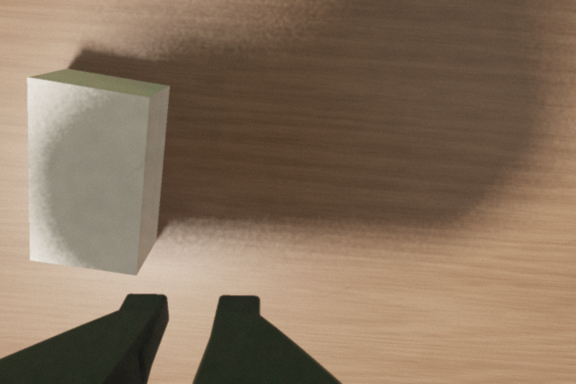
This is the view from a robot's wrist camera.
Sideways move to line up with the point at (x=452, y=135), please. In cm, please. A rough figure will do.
right: 7 cm
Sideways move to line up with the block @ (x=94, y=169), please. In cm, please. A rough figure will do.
left: 3 cm
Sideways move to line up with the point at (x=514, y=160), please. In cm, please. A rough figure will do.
right: 9 cm
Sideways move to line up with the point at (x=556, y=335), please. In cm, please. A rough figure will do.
right: 12 cm
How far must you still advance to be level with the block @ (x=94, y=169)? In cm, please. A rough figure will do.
approx. 2 cm
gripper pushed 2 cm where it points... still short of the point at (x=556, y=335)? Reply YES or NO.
YES
